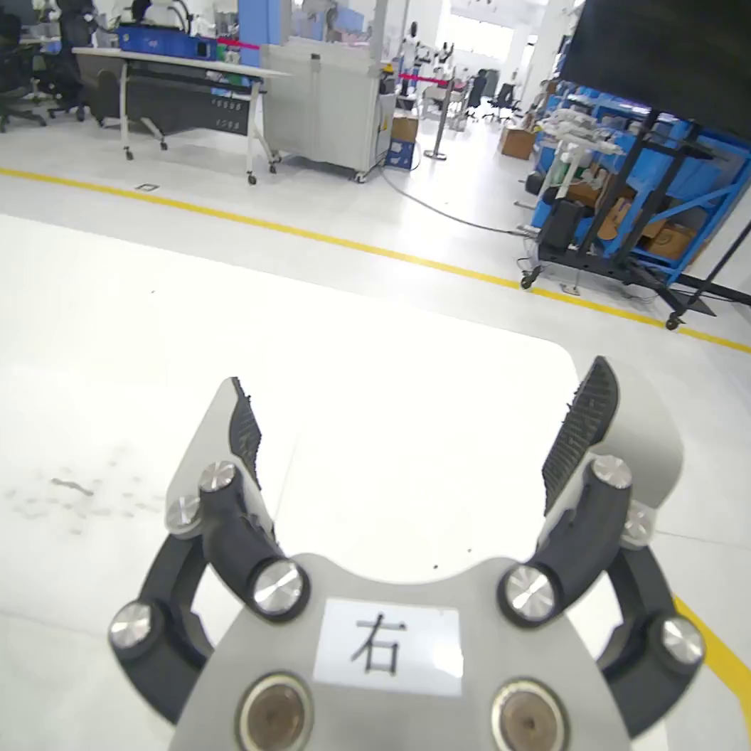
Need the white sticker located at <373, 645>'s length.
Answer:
Around 2.2 cm, longest side.
